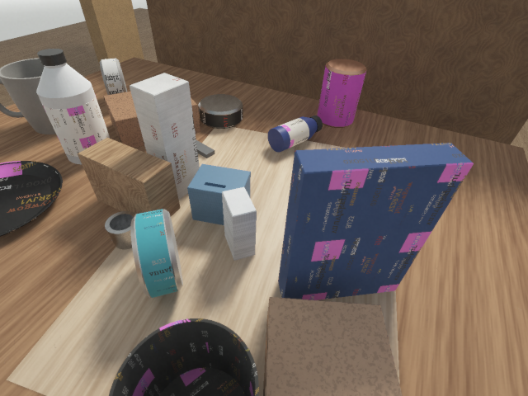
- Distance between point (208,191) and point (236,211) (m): 0.068
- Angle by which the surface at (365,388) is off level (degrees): 0
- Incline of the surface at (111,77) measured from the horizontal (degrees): 58
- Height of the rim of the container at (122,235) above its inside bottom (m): 0.023
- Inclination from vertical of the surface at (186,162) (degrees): 0
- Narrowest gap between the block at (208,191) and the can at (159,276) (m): 0.045
